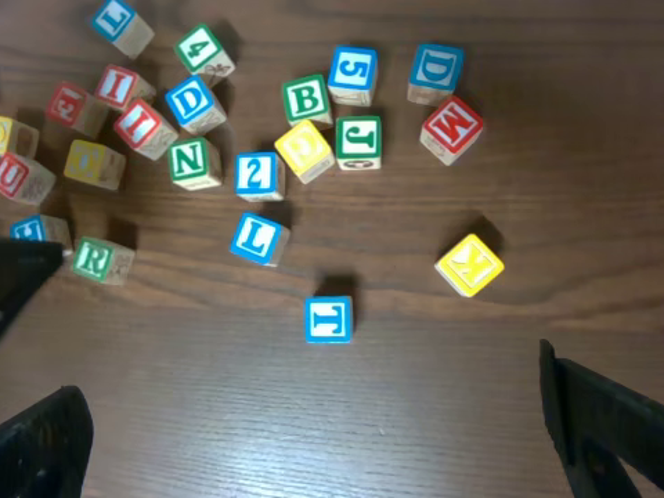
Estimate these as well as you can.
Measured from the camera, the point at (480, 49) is 33.6 centimetres away.
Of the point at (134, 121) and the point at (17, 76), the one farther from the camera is the point at (17, 76).
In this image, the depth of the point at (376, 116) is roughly 31.0 centimetres.
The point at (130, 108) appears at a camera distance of 33.2 centimetres.
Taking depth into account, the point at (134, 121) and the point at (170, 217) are 7.9 centimetres apart.
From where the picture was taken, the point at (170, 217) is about 35.4 centimetres away.
